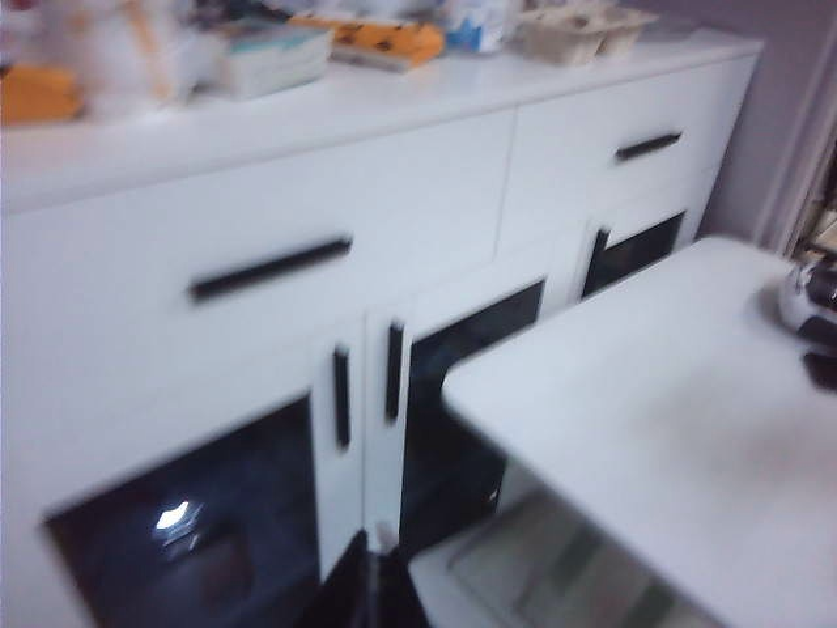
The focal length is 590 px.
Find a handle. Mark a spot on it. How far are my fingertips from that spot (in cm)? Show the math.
Where the fingertips would meet: pixel (371, 553), depth ~ 9.5 cm
Handle: pixel (237, 280), depth ~ 47.5 cm
Forward = object depth - fingertip depth = 47.5 - 9.5 = 38.0 cm
Right of the fingertips ~ -14.4 cm
Down from the fingertips ~ -6.6 cm
Straight-line distance = sqrt(forward**2 + right**2 + down**2) = sqrt(38.0**2 + (-14.4)**2 + (-6.6)**2) = 41.2 cm
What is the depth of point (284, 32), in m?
0.519
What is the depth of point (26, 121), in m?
0.407
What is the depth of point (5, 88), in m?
0.388
